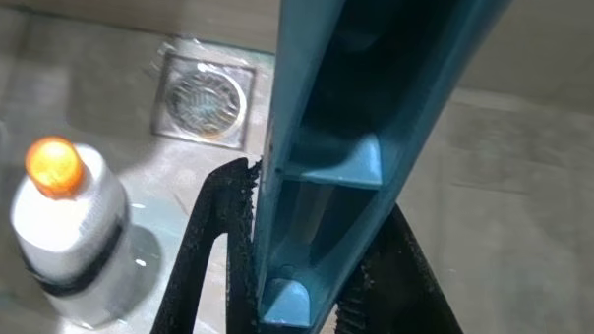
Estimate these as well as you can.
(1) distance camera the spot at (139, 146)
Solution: 67.3 cm.
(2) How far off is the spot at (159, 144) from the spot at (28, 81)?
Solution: 17.4 cm.
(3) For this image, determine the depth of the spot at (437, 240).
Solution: 67.4 cm.
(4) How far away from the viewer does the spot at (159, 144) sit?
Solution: 67.6 cm.
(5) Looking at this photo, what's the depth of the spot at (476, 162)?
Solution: 72.4 cm.
